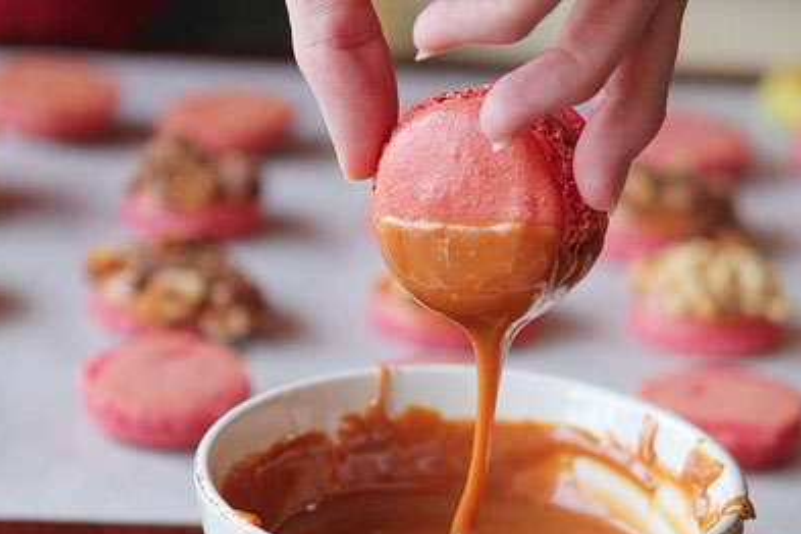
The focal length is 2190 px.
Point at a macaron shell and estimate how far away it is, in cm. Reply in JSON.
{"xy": [484, 172], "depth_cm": 40.6}
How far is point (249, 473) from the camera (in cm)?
44.2
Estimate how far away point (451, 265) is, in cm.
40.9
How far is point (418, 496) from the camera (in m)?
0.471
